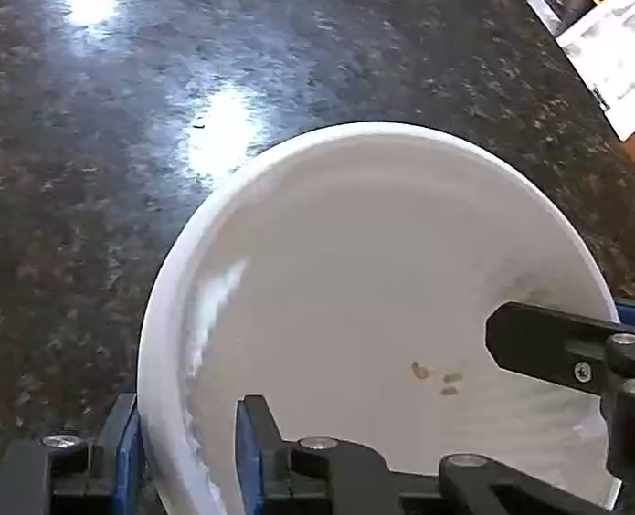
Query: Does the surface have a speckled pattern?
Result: Yes, it does.
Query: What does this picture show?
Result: Black and blue gripper parts reach over a round white bowl with a few small brownish bits in it, on a dark speckled countertop.
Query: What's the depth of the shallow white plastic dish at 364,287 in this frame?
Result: The camera sees the shallow white plastic dish at 364,287 at a depth of 186 millimetres.
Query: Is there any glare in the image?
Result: Yes, bright light reflections on the glossy surface.
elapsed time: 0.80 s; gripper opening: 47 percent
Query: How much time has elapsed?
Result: The elapsed time is 0.80 s.
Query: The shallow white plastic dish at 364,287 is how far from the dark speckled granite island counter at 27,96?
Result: The distance from the dark speckled granite island counter at 27,96 to the shallow white plastic dish at 364,287 is 204 millimetres.
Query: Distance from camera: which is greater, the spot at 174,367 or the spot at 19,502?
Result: Of the spot at 174,367 and the spot at 19,502, the more distant from the viewpoint is the spot at 174,367.
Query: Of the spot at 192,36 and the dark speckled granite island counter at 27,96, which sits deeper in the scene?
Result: Between the spot at 192,36 and the dark speckled granite island counter at 27,96, the object deeper in the scene is the spot at 192,36.
